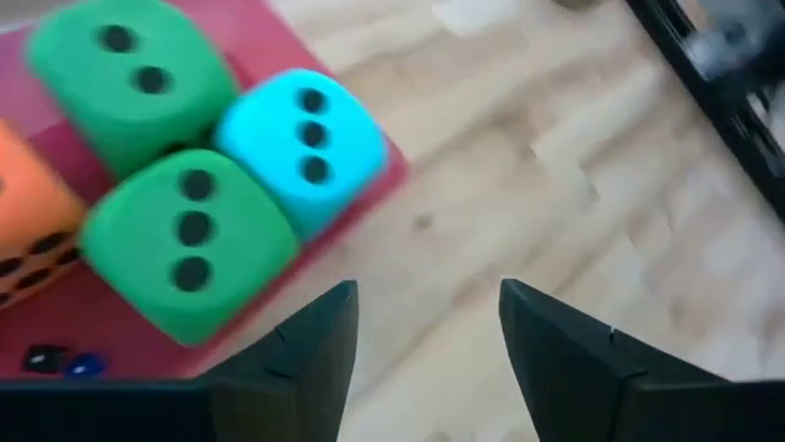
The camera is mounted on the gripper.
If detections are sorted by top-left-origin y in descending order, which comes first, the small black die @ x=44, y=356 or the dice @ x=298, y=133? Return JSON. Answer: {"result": "the small black die"}
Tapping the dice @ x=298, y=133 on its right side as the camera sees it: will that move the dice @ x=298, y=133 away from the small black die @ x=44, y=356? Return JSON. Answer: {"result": "no"}
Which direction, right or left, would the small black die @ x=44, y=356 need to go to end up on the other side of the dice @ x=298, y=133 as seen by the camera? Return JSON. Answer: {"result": "right"}
